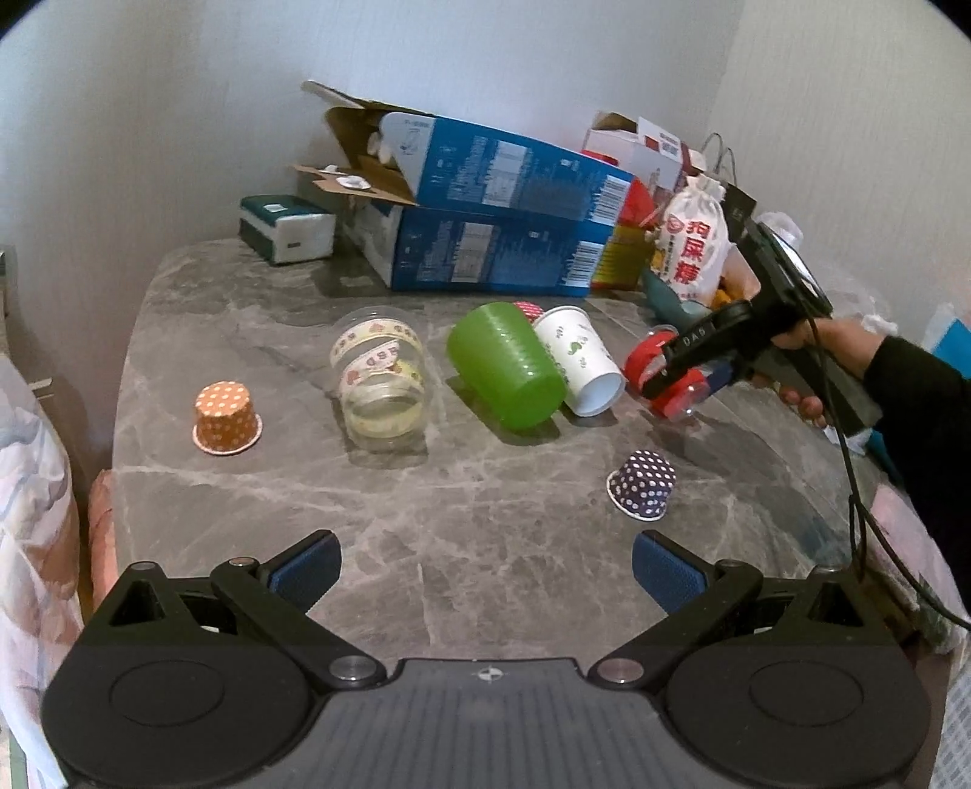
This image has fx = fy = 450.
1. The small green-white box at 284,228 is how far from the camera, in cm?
45.9
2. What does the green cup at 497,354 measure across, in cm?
6.0
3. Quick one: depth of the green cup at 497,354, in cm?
32.1
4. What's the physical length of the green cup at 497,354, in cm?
9.8
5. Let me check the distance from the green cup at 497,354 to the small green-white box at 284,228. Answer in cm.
33.7
